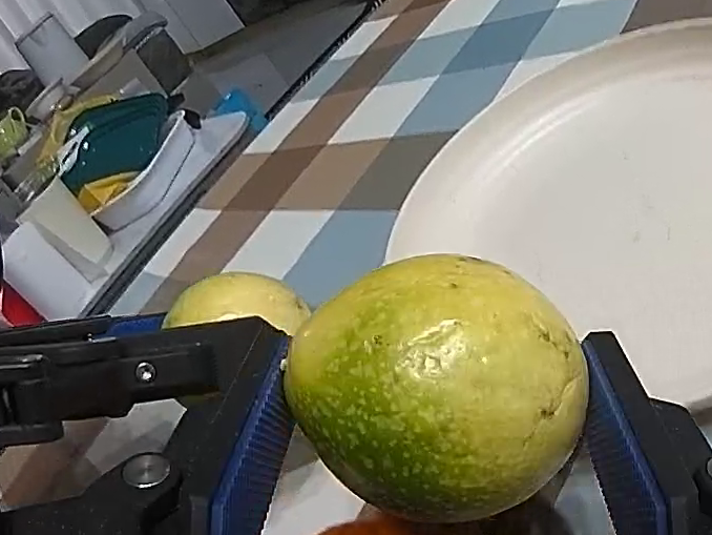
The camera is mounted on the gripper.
(1) To get the plate at column 699, row 188 over to the larger green-yellow fruit at column 437, row 383, would it have to go right or left in the image?
[1] left [2] right
Solution: 1
(2) Would you say the larger green-yellow fruit at column 437, row 383 is closer to the viewer than the plate at column 699, row 188, or farther from the viewer?
[1] farther [2] closer
Solution: 2
(3) Do you think the larger green-yellow fruit at column 437, row 383 is too wide for the gripper fingers if they open to 90 mm?
[1] Yes [2] No
Solution: 2
